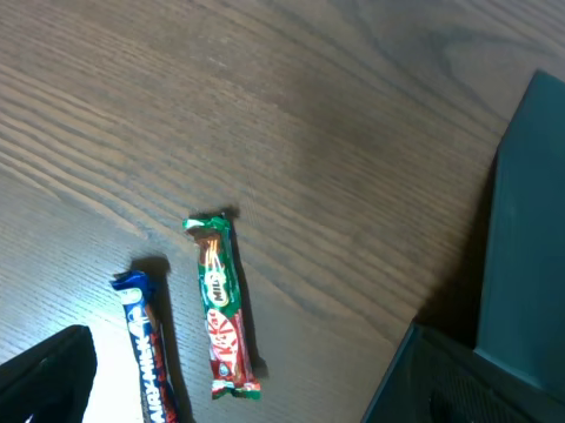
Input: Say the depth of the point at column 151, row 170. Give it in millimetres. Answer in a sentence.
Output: From where the picture was taken, the point at column 151, row 170 is about 300 mm away.
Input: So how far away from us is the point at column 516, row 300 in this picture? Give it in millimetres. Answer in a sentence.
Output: In this image, the depth of the point at column 516, row 300 is roughly 271 mm.
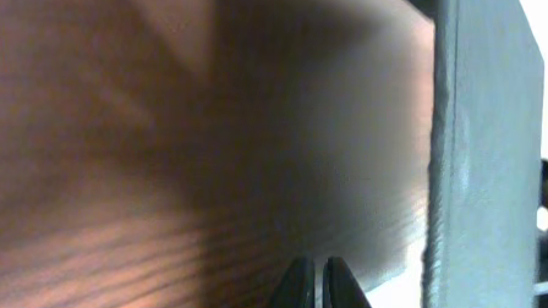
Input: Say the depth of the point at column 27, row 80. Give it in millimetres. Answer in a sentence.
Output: From where the picture was taken, the point at column 27, row 80 is about 99 mm away.
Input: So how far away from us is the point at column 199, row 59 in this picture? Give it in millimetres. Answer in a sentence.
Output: In this image, the depth of the point at column 199, row 59 is roughly 137 mm.
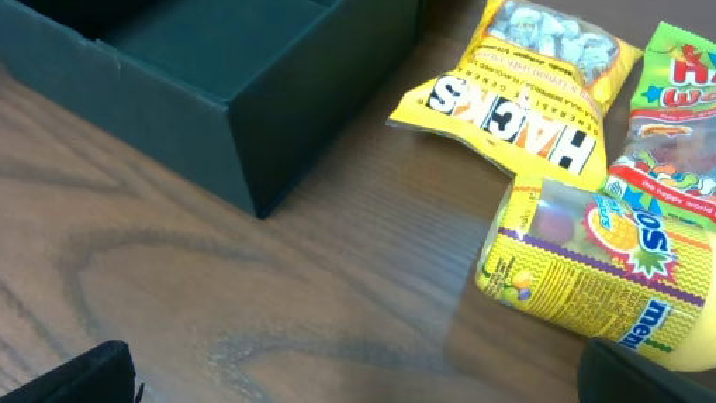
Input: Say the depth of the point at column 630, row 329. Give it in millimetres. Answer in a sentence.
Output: From where the picture was taken, the point at column 630, row 329 is about 169 mm away.
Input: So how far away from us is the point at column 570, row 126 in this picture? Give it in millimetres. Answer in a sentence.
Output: In this image, the depth of the point at column 570, row 126 is roughly 236 mm.
